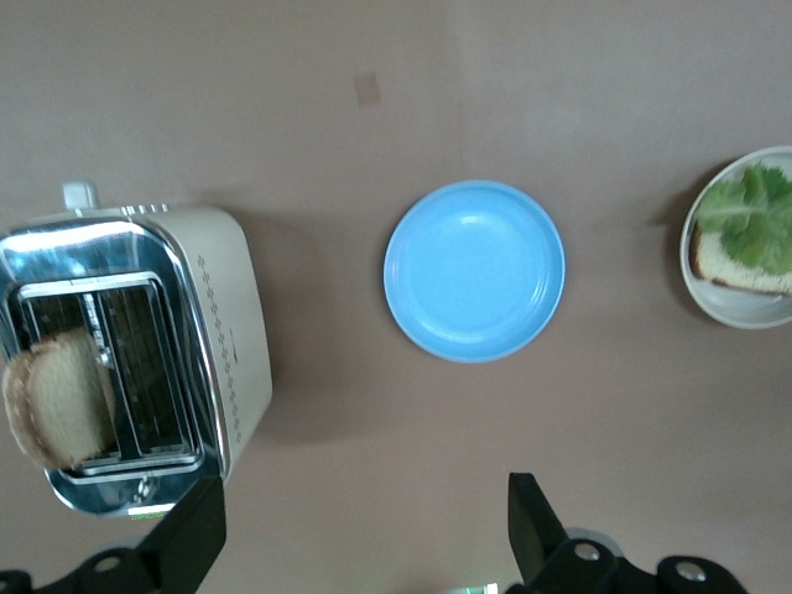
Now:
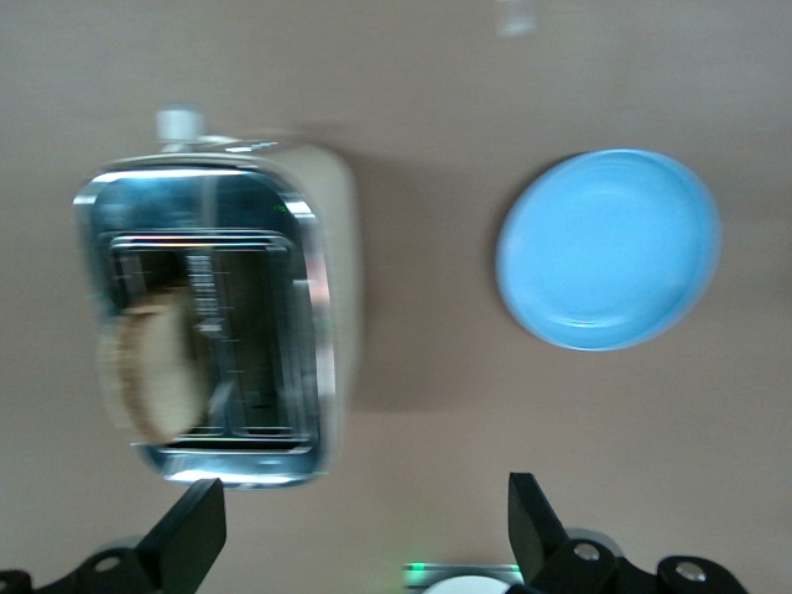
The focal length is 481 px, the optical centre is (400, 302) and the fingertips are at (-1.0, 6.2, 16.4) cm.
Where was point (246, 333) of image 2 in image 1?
[143, 365]
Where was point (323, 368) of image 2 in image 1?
[206, 385]
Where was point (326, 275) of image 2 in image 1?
[199, 303]
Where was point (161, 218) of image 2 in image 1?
[55, 268]
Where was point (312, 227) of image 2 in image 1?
[181, 264]
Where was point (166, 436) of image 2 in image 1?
[65, 459]
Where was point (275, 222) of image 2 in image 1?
[151, 263]
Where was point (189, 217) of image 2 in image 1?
[78, 265]
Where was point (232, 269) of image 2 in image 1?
[121, 307]
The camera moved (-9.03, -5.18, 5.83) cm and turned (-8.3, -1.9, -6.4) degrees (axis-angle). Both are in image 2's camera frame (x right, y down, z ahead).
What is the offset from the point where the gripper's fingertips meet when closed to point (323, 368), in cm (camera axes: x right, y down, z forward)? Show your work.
Match in image 1: (206, 385)
Lens distortion: small
With the camera's turn undone = (206, 385) rotated by (8.3, 1.9, 6.4) degrees = (222, 293)
Disparity in x = 222 - 323 = -101 px
Pixels from centre = 222 - 400 = -178 px
Depth = (focal length * move right - pixels from centre * move ahead) / disparity = (481 * (-9.03) - (-178) * 5.83) / (-101) = (-4343.43 - (-1037.74)) / (-101) = -3305.69 / (-101) = 32.7 cm
Right of the camera = (x - centre x) * depth / focal length = (323 - 400) * 32.7 / 481 = -5.2 cm
Down from the camera = (y - centre y) * depth / focal length = (368 - 302) * 32.7 / 481 = 4.5 cm
From the fingertips = (right, down, depth) - fingertips = (-5.2, 4.5, 32.7) - (-1.0, 6.2, 16.4) = (-4.2, -1.7, 16.3) cm
Would the fingertips close on that exact spot? no
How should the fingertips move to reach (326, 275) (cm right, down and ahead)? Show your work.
Match in image 1: (199, 303)
Lens distortion: small
With the camera's turn undone = (199, 303) rotated by (8.3, 1.9, 6.4) degrees = (220, 212)
Disparity in x = 220 - 326 = -106 px
Pixels from centre = 220 - 400 = -180 px
Depth = (focal length * move right - pixels from centre * move ahead) / disparity = (481 * (-9.03) - (-180) * 5.83) / (-106) = (-4343.43 - (-1049.4)) / (-106) = -3294.03 / (-106) = 31.1 cm
Right of the camera = (x - centre x) * depth / focal length = (326 - 400) * 31.1 / 481 = -4.8 cm
Down from the camera = (y - centre y) * depth / focal length = (275 - 302) * 31.1 / 481 = -1.7 cm
From the fingertips = (right, down, depth) - fingertips = (-4.8, -1.7, 31.1) - (-1.0, 6.2, 16.4) = (-3.8, -7.9, 14.7) cm
Would the fingertips close on that exact spot? no
